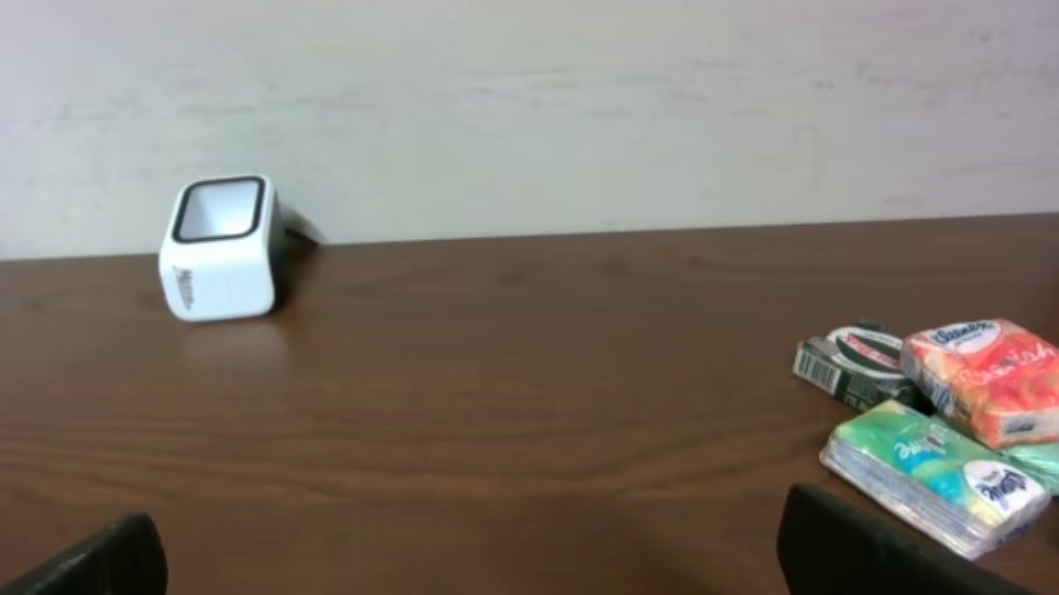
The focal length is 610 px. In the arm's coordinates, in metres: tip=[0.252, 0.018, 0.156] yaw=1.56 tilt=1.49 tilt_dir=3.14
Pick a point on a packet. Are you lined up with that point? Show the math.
Packet: at (923, 470)
Going straight down, the gripper lands: below the picture
Gap right in the picture ~ 0.205 m
Gap up in the picture ~ 0.146 m
Picture right, in the arm's axes = (cos(yaw), sin(yaw)) = (cos(1.56), sin(1.56)) = (0.011, 1.000)
Picture up, in the arm's axes = (-sin(yaw), cos(yaw)) = (-1.000, 0.011)
Move = gap right * picture right + gap up * picture up = 0.205 * (0.011, 1.000) + 0.146 * (-1.000, 0.011) = (-0.144, 0.207) m
Target = tip + move = (0.252, 0.018) + (-0.144, 0.207) = (0.108, 0.225) m
Distance to move = sqrt((-0.144)**2 + 0.207**2) = 0.252 m
Lined up (within 0.02 m)? 0.252 >= 0.02, so no
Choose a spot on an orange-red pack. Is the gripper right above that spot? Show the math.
Orange-red pack: at (981, 365)
Going straight down, the gripper lands: below the picture
Gap right in the picture ~ 0.259 m
Gap up in the picture ~ 0.196 m
Picture right, in the arm's axes = (cos(yaw), sin(yaw)) = (cos(1.56), sin(1.56)) = (0.011, 1.000)
Picture up, in the arm's axes = (-sin(yaw), cos(yaw)) = (-1.000, 0.011)
Move = gap right * picture right + gap up * picture up = 0.259 * (0.011, 1.000) + 0.196 * (-1.000, 0.011) = (-0.193, 0.261) m
Target = tip + move = (0.252, 0.018) + (-0.193, 0.261) = (0.059, 0.279) m
Distance to move = sqrt((-0.193)**2 + 0.261**2) = 0.325 m
Lined up (within 0.02 m)? 0.325 >= 0.02, so no
